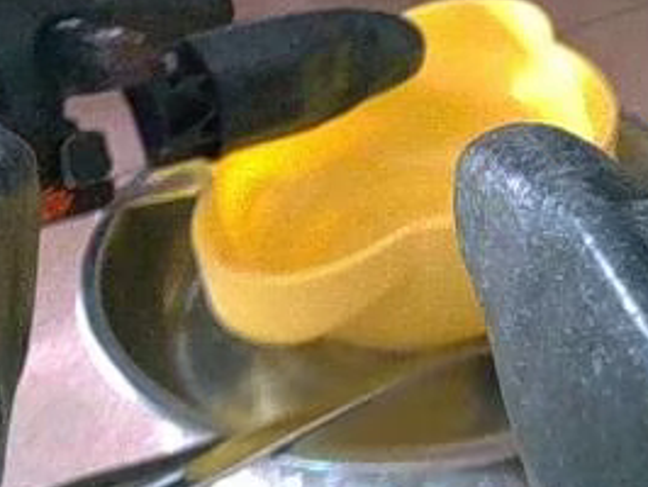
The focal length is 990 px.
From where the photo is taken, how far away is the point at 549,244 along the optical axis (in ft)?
0.273

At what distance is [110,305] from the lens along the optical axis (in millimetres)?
255

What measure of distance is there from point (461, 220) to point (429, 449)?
10.9 cm

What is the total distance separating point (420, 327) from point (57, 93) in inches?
3.92

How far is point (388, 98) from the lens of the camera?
294 millimetres

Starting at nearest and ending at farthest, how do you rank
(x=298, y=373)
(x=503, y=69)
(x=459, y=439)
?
1. (x=459, y=439)
2. (x=298, y=373)
3. (x=503, y=69)

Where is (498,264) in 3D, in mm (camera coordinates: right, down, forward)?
(16, 2, 96)

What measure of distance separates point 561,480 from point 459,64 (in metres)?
0.226

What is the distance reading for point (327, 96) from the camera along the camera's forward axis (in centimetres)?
24.1

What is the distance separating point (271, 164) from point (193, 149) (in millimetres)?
55

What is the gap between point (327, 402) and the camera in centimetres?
22.5

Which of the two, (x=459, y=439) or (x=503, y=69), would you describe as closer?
(x=459, y=439)

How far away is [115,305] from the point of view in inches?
10.08

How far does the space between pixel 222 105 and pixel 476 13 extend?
0.362 ft

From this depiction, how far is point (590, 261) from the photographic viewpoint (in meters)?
0.077

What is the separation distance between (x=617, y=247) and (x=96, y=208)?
18.3cm

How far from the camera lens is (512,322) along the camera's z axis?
0.092 metres

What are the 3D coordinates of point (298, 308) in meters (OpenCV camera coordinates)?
(-0.006, 0.013, 0.213)

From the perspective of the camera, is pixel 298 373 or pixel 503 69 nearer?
pixel 298 373

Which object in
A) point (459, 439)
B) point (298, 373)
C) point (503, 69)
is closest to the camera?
point (459, 439)

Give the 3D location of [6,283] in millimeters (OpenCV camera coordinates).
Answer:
(-29, 4, 86)

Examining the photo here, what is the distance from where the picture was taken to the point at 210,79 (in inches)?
8.44

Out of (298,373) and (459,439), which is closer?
(459,439)
